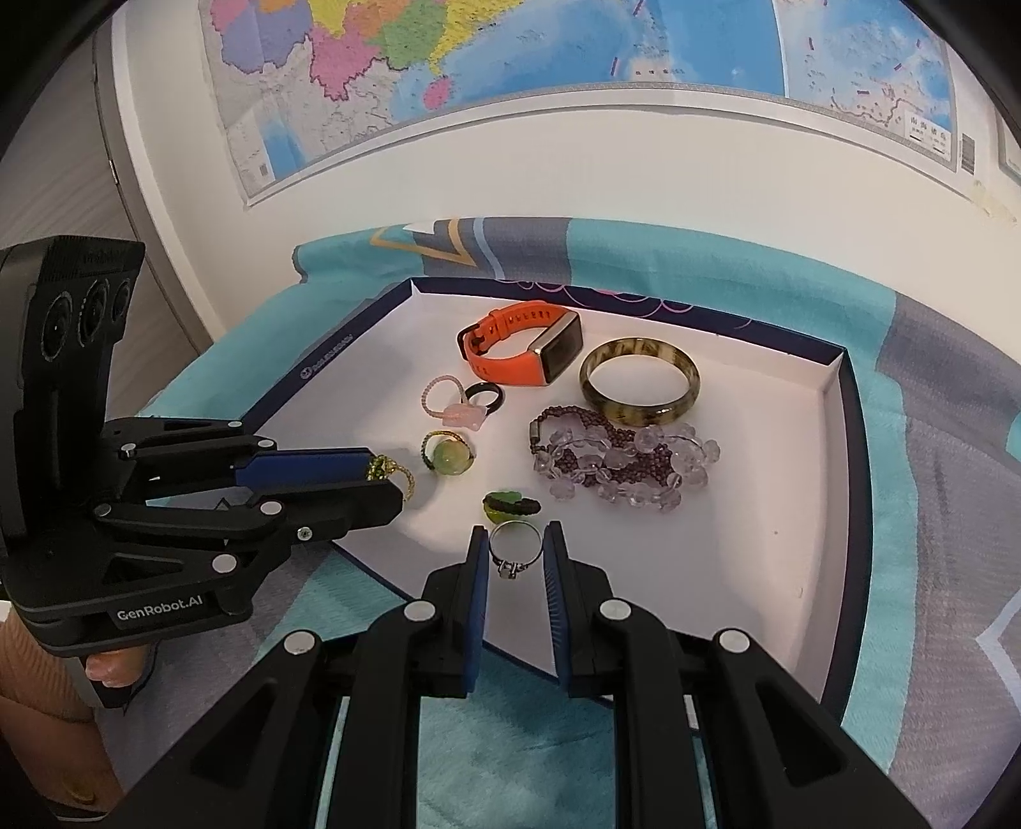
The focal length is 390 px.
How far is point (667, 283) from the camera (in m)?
0.251
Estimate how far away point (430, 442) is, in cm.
18.9
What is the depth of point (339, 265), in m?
0.430
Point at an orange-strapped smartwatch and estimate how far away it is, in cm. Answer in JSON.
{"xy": [554, 349], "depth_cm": 19.5}
